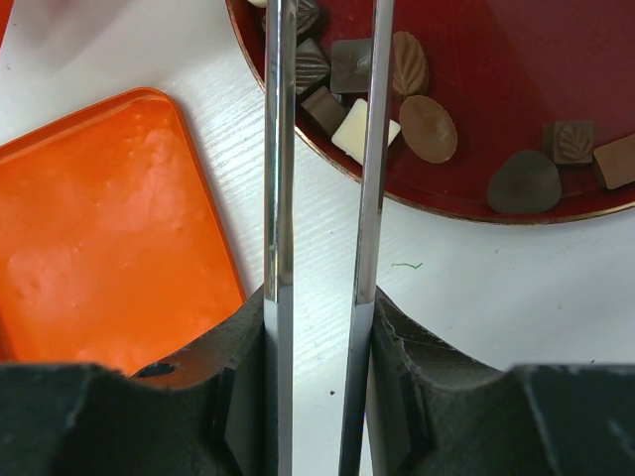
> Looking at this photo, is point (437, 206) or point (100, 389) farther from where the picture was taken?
point (437, 206)
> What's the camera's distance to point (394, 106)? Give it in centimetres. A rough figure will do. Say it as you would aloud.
twenty-two centimetres
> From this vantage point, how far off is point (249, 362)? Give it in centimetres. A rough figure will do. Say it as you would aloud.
nine centimetres
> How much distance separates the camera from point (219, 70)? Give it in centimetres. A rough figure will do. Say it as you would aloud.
twenty-six centimetres
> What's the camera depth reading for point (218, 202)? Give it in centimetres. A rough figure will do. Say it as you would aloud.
twenty-six centimetres
